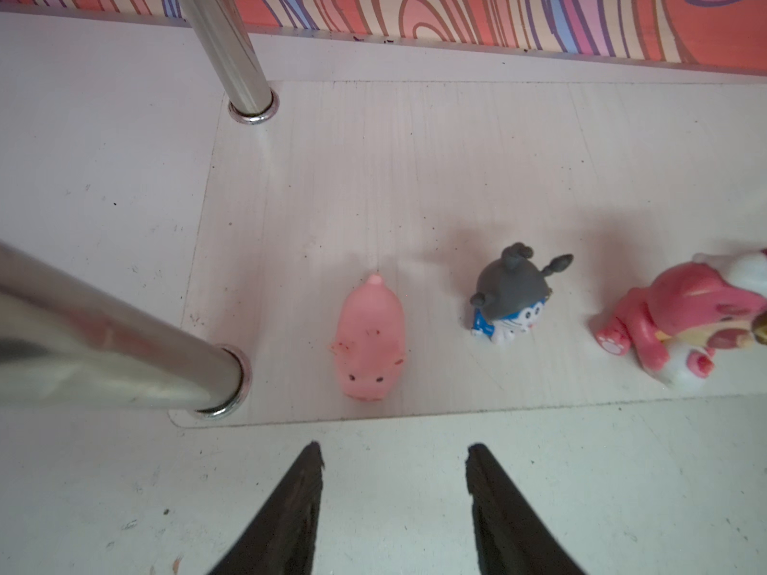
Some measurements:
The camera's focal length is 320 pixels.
To line the gripper up with the pink pig at <371, 339>, it should move 1 centimeter to the left and 1 centimeter up.
